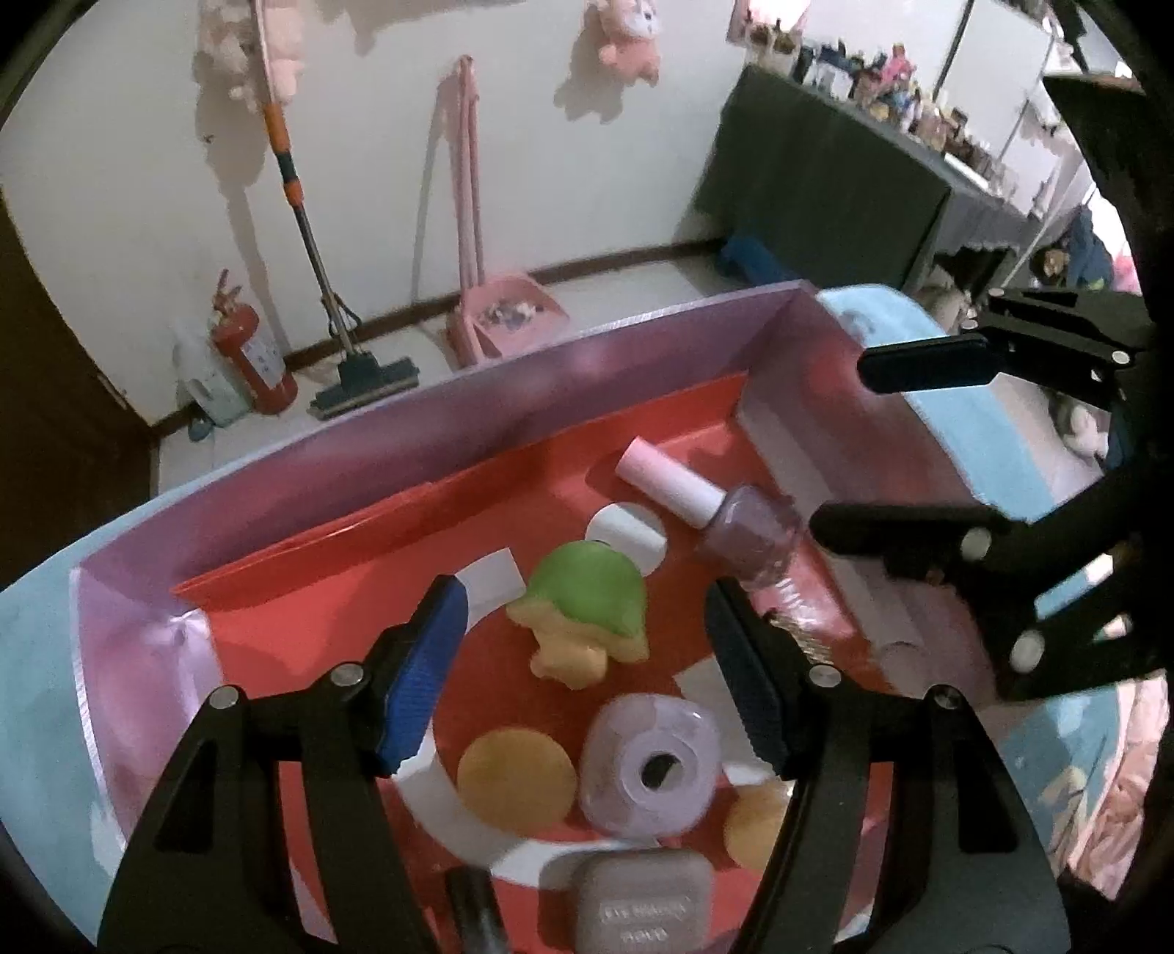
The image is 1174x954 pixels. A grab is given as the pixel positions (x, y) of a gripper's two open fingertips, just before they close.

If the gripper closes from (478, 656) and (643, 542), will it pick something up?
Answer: Yes

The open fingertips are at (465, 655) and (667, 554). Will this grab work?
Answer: Yes

